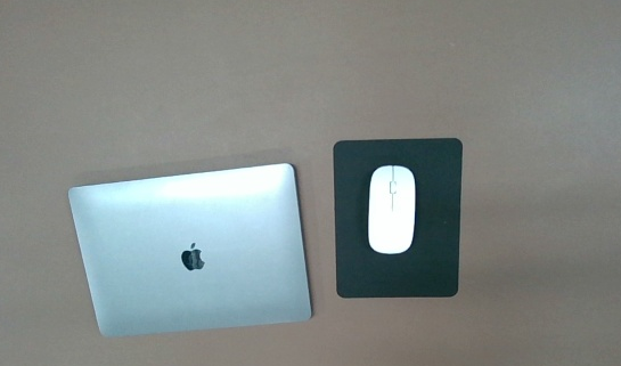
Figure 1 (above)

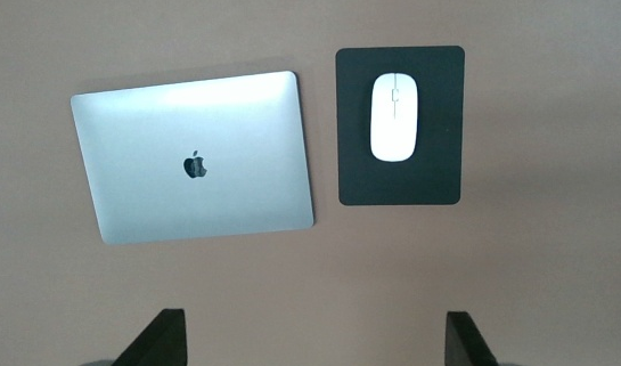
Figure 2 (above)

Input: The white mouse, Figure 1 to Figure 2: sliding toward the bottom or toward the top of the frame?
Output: toward the top
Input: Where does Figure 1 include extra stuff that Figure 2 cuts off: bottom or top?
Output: top
